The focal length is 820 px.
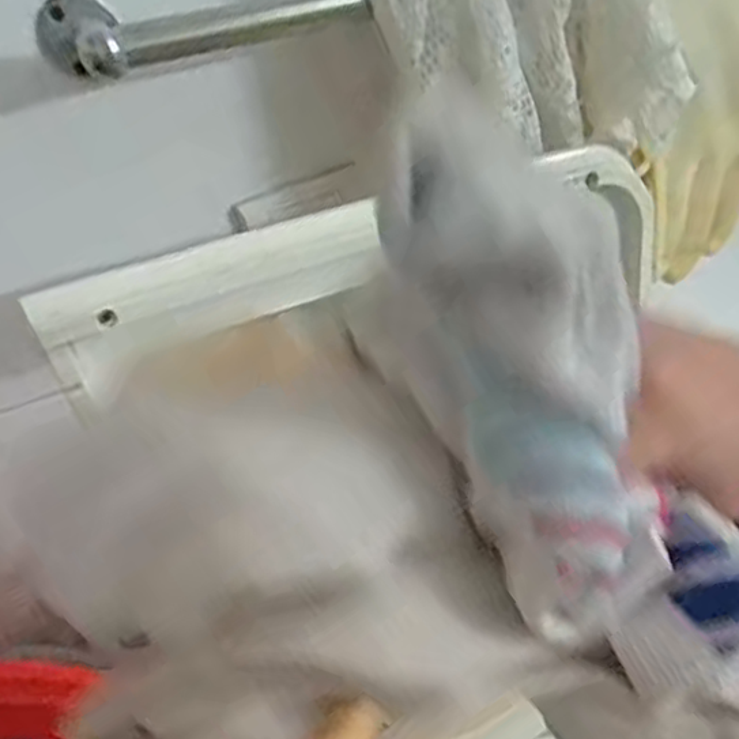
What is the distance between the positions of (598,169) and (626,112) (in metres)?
0.039

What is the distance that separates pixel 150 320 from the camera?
0.404 m

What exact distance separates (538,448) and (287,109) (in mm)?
402

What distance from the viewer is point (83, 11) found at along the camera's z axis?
492mm

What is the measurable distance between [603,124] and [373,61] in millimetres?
139

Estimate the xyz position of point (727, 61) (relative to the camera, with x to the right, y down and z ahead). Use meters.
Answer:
(0.242, -0.198, 0.574)

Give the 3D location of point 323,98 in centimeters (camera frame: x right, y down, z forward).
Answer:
(-2.2, -15.3, 54.0)

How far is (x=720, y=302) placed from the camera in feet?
4.039

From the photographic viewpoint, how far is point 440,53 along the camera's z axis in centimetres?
48.1

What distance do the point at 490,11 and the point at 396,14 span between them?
4.9 cm

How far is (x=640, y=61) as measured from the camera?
47.4cm

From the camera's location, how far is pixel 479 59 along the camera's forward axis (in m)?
0.480

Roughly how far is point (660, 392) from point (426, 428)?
2.52 inches

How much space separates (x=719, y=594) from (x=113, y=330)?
29.8cm

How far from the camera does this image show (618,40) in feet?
1.581

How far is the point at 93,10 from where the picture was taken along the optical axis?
492mm

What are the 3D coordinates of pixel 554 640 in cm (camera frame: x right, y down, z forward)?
(4.9, 7.1, 20.1)

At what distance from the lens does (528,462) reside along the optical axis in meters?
0.188
